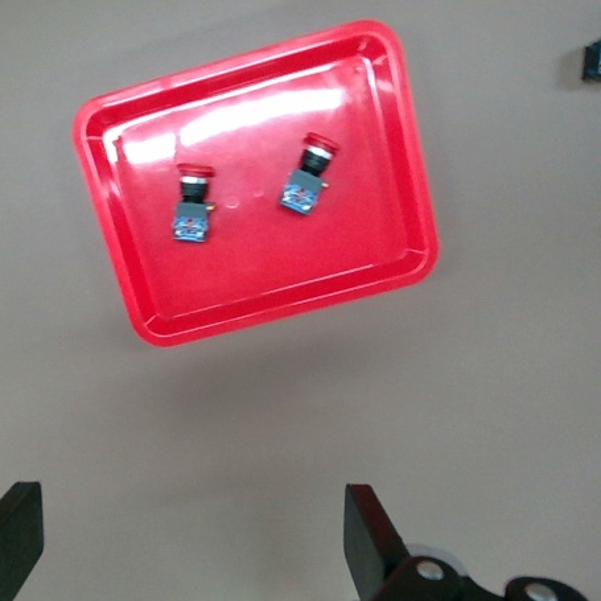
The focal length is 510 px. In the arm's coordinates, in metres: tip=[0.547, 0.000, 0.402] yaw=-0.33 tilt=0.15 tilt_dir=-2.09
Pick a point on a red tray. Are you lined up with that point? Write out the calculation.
Red tray: at (263, 289)
Spot straight below the gripper: (228, 269)
Offset right in the picture ~ 0.038 m
Offset up in the picture ~ -0.023 m
Picture right, in the arm's axes = (cos(yaw), sin(yaw)) = (cos(-0.33), sin(-0.33)) = (0.946, -0.324)
Picture up, in the arm's axes = (-sin(yaw), cos(yaw)) = (0.324, 0.946)
Move = offset right * picture right + offset up * picture up = 0.038 * (0.946, -0.324) + (-0.023) * (0.324, 0.946) = (0.028, -0.034) m
Goal = tip + move = (0.547, 0.000) + (0.028, -0.034) = (0.575, -0.034) m
Distance to move = sqrt(0.028**2 + (-0.034)**2) = 0.044 m
Lined up (within 0.02 m)? 0.044 >= 0.02, so no
